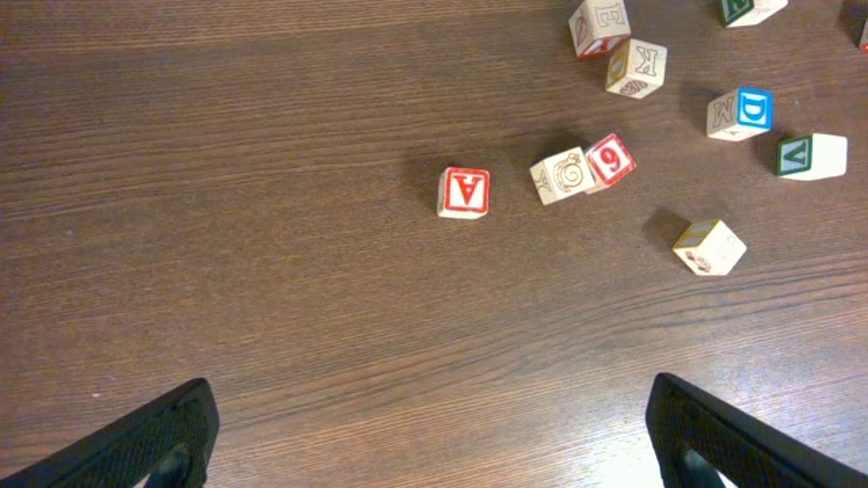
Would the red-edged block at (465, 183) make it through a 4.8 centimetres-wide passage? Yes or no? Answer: Yes.
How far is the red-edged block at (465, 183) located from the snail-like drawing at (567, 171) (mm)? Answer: 74 millimetres.
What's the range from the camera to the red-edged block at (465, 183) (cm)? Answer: 29.5 centimetres.
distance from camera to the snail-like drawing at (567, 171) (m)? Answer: 0.307 metres.
